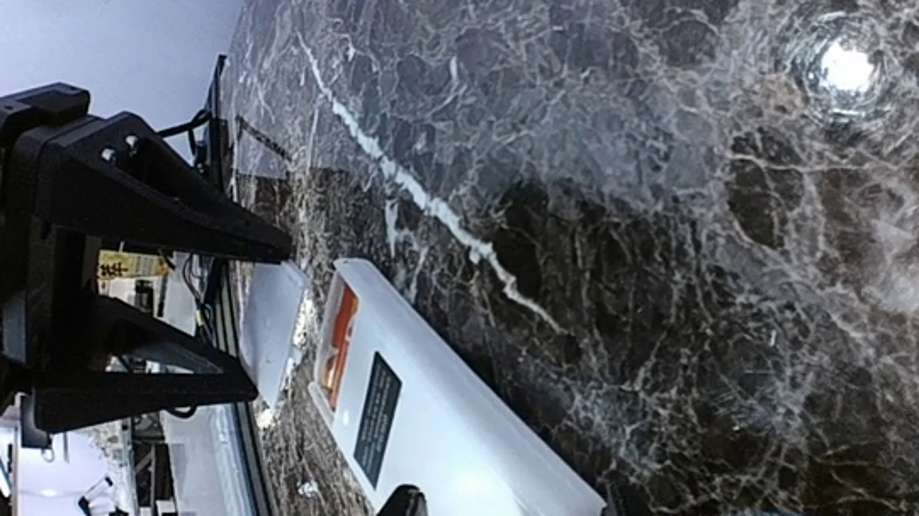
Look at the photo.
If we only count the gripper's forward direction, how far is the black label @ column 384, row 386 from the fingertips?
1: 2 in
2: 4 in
1
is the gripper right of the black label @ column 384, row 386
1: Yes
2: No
1
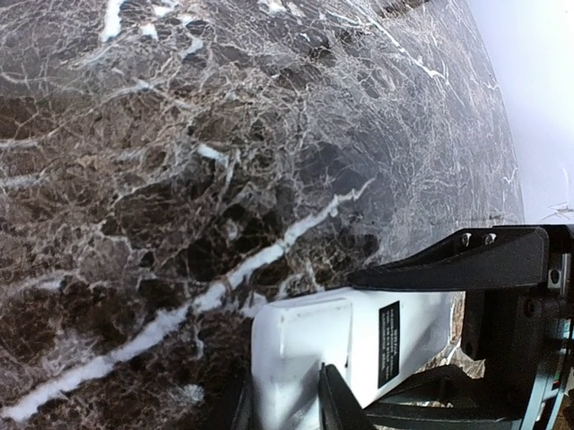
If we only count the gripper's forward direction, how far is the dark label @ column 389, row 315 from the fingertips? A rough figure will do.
1 in
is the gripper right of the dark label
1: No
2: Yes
1
